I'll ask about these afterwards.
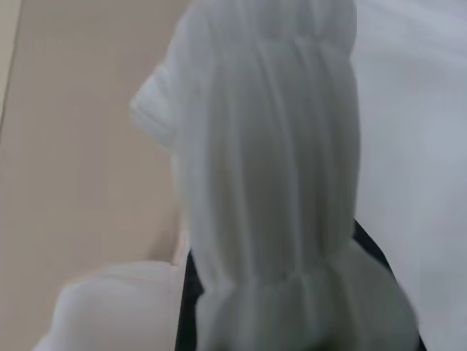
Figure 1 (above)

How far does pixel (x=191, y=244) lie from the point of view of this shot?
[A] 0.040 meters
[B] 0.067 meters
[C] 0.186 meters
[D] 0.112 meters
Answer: B
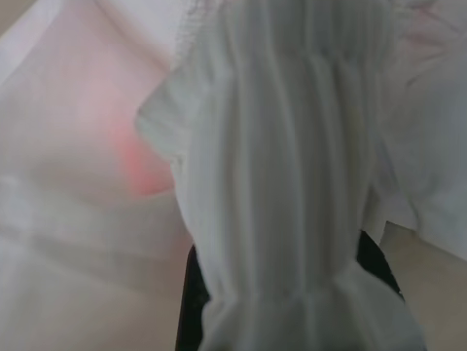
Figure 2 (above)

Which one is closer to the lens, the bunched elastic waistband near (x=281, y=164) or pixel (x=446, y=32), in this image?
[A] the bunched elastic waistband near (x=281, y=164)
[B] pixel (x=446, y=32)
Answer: A
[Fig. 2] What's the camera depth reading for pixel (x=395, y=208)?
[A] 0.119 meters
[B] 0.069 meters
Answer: A
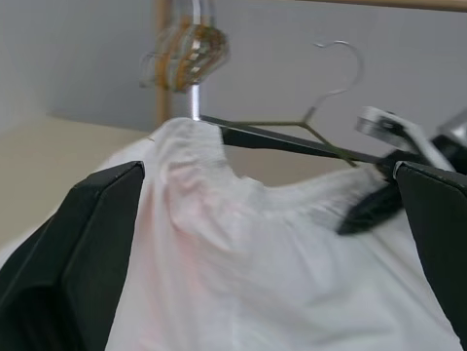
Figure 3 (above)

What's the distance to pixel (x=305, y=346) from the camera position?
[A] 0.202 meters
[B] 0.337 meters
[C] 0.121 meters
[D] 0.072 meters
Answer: B
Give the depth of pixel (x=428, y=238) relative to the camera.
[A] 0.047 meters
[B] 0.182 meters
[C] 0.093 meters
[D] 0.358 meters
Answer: C
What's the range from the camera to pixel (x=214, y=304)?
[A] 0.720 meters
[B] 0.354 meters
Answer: B
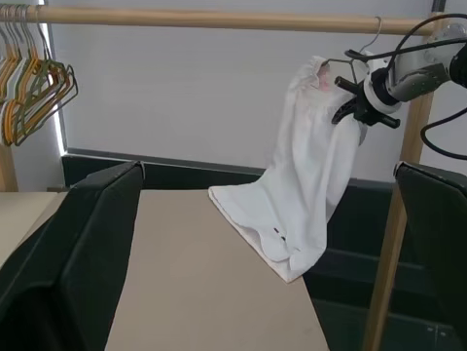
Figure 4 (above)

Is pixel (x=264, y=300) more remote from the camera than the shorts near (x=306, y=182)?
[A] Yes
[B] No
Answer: B
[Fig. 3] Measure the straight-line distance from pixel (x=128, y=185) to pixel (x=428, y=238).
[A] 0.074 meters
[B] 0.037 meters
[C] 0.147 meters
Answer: A
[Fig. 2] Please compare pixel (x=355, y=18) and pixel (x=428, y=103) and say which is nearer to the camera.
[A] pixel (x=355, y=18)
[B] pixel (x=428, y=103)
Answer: A
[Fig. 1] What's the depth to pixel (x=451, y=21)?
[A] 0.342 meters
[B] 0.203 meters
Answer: B
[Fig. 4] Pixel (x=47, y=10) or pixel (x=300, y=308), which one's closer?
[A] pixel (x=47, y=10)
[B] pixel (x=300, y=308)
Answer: B
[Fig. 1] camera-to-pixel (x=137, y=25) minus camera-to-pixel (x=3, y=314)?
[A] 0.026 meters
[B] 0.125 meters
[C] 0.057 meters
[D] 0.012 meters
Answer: C
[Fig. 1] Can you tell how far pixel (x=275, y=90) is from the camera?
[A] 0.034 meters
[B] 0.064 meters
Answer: B
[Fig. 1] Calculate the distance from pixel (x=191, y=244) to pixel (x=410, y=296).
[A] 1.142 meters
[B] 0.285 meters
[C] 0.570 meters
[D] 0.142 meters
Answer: D
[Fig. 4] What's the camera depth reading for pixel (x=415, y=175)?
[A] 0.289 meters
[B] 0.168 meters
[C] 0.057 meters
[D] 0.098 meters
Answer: D
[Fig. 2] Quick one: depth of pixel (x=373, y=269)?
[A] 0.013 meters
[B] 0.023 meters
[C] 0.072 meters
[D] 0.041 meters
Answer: C
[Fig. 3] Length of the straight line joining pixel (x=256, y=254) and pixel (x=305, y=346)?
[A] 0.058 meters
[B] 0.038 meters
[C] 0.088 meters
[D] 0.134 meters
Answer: C
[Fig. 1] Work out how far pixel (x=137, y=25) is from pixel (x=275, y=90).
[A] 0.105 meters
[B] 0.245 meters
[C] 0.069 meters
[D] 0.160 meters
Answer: B
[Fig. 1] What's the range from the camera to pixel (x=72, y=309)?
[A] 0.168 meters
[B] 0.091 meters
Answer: A
